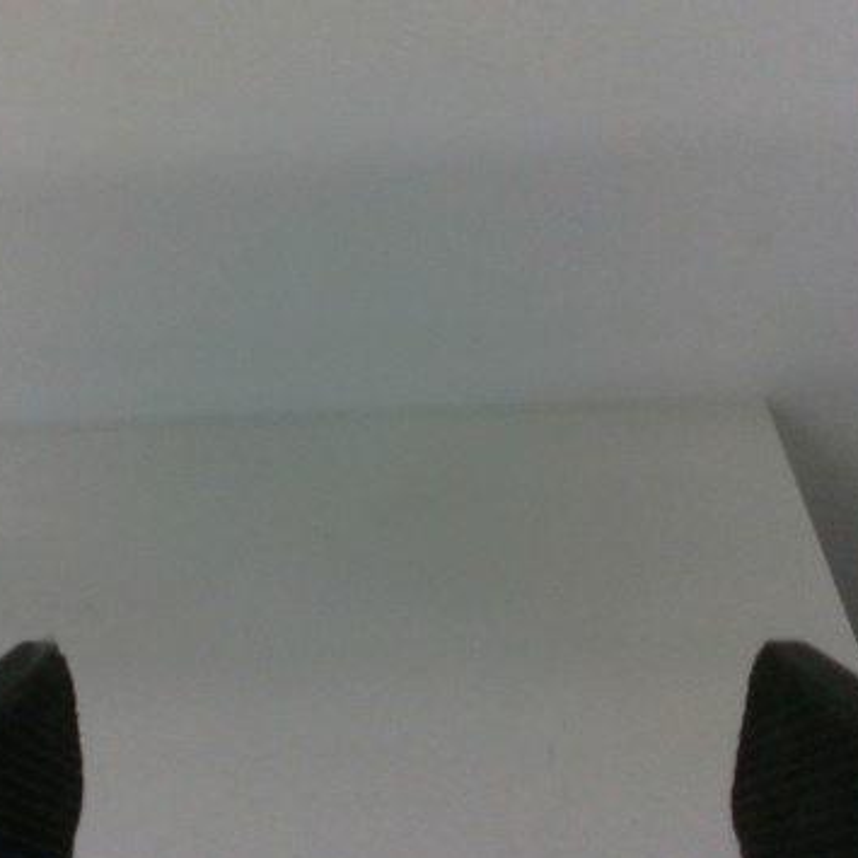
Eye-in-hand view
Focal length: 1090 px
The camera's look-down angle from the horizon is 42°.
